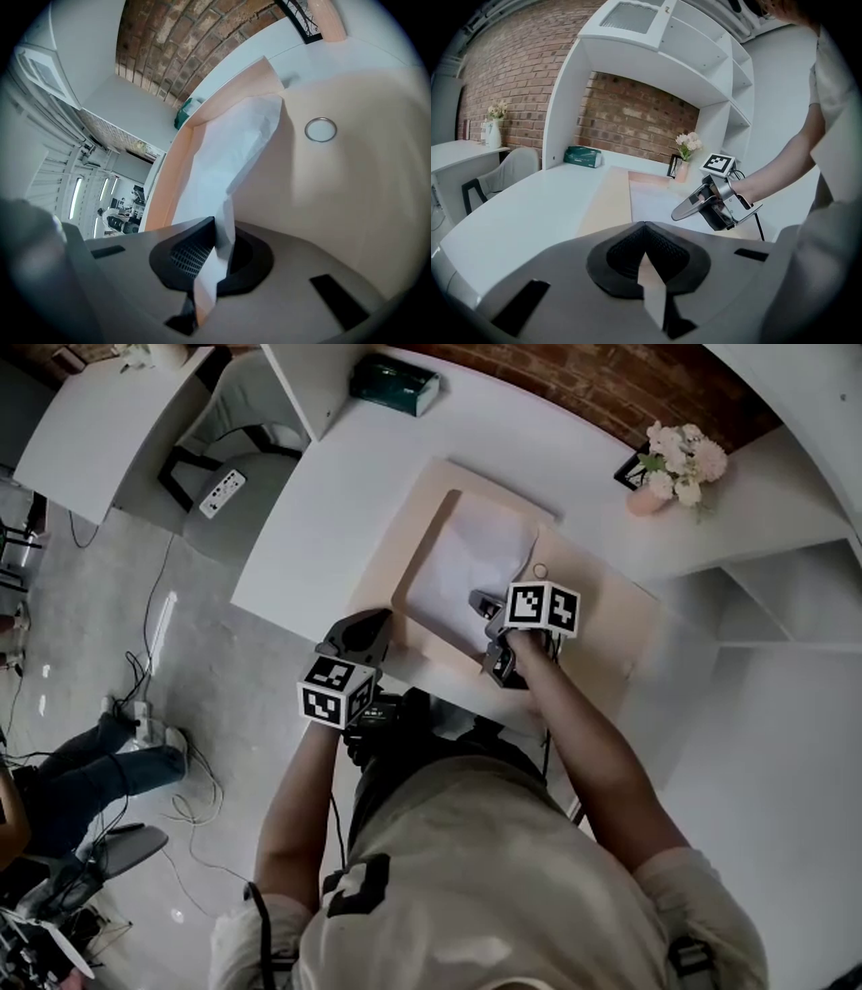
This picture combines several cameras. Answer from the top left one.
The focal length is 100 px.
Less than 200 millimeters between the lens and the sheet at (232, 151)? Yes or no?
Yes
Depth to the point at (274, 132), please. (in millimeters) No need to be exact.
The camera depth at the point at (274, 132) is 112 millimeters.
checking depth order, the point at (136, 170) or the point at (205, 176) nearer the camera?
Between the point at (136, 170) and the point at (205, 176), the one closer to the camera is the point at (205, 176).
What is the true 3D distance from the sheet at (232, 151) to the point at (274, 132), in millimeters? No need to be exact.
The straight-line distance between the sheet at (232, 151) and the point at (274, 132) is 58 millimeters.
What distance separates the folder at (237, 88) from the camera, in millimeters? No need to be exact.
From where the picture was taken, the folder at (237, 88) is about 114 millimeters away.
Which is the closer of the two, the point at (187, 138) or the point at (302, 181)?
Of the point at (187, 138) and the point at (302, 181), the camera is closer to the point at (302, 181).
